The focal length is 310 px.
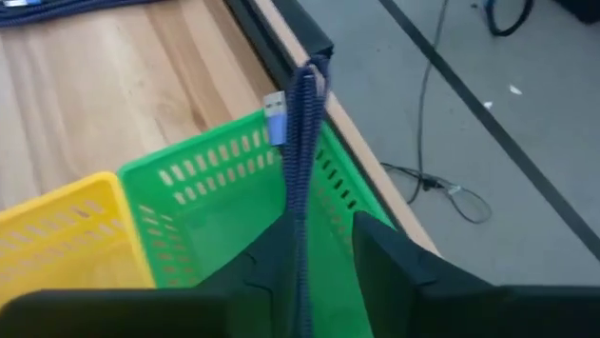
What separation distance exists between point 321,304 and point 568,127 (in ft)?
5.36

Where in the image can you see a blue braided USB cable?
[301,179]

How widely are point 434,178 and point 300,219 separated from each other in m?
1.14

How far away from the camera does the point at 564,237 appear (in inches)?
44.55

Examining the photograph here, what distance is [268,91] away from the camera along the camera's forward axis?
9.88 inches

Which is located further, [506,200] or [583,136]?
[583,136]

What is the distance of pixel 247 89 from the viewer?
0.25 meters

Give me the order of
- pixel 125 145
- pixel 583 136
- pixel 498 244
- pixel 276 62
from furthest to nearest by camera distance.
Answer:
pixel 583 136
pixel 498 244
pixel 276 62
pixel 125 145

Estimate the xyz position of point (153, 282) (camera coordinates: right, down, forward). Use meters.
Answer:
(-0.064, 0.049, 0.132)

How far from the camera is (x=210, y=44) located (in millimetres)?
264

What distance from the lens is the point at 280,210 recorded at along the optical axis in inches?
8.16

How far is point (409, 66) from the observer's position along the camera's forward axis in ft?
4.57

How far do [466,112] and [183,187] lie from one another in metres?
1.39

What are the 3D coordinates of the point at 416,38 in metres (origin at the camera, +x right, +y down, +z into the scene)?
(0.554, -0.617, 1.465)

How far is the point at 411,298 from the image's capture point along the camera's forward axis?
0.06 metres

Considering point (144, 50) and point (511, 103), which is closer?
point (144, 50)

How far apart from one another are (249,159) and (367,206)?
8.0 cm

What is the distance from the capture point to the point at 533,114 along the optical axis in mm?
1340

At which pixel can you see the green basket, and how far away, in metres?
[224,202], 0.206 metres
